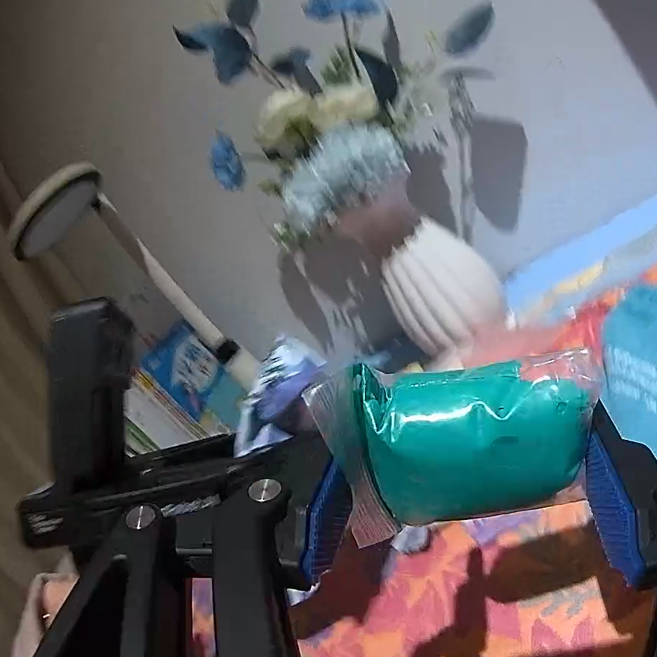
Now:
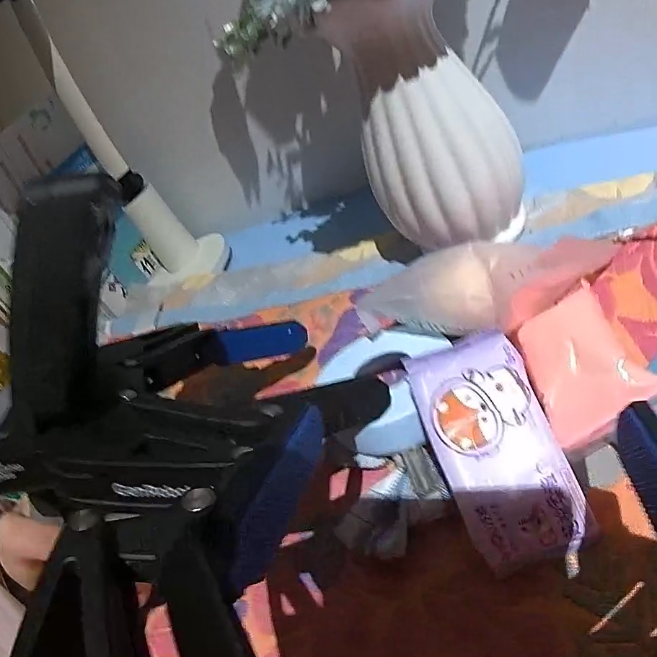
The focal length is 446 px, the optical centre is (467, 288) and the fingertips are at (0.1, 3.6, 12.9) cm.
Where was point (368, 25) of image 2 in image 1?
[366, 223]
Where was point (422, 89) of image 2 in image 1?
[411, 255]
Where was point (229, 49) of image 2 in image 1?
[283, 243]
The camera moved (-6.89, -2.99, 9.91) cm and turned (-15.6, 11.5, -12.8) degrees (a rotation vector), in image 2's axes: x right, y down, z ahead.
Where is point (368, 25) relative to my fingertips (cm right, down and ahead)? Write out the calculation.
Match in image 1: (366, 223)
Lens distortion: too large to triangulate
Depth ≈ 18.2 cm
Right of the camera ≈ -4.7 cm
Down from the camera ≈ -12.5 cm
Offset = (right, down, depth) − fingertips = (-4.7, -12.5, 18.2) − (0.1, 3.6, 12.9) = (-4.8, -16.1, 5.3) cm
Would the fingertips close on that exact spot? no
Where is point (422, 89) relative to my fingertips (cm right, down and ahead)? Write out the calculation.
Match in image 1: (411, 255)
Lens distortion: large, but it has little effect on this depth
With the camera's turn undone = (411, 255) rotated by (15.6, -11.5, 12.8) degrees = (334, 99)
Disparity in x = 334 − 422 = -88 px
Pixels from centre = 334 − 467 = -133 px
Depth = (focal length × move right − pixels from centre × move ahead) ÷ disparity = (446 × (-6.89) − (-133) × 9.91) ÷ (-88) = (-3072.94 − (-1318.03)) ÷ (-88) = -1754.91 ÷ (-88) = 19.9 cm
Right of the camera ≈ -2.2 cm
Down from the camera ≈ -9.6 cm
Offset = (right, down, depth) − fingertips = (-2.2, -9.6, 19.9) − (0.1, 3.6, 12.9) = (-2.3, -13.2, 7.0) cm
Would the fingertips close on that exact spot? no
